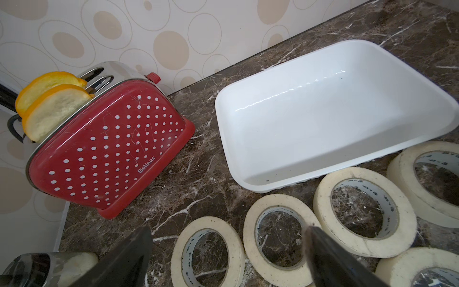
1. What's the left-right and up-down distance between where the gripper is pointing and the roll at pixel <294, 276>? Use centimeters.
Right by 8.8 centimeters, down by 15.6 centimeters
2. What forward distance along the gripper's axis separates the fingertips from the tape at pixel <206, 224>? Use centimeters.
12.4 centimeters
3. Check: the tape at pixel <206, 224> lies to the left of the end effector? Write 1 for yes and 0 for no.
1
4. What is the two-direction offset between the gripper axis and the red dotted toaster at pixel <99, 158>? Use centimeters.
Left by 22.2 centimeters, down by 6.0 centimeters
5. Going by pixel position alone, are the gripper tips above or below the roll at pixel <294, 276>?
Above
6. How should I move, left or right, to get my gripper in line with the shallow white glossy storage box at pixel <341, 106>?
Right
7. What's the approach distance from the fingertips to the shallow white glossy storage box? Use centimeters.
29.0 centimeters
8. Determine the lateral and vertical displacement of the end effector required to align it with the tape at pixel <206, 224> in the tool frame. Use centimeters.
Left by 3.7 centimeters, down by 15.2 centimeters
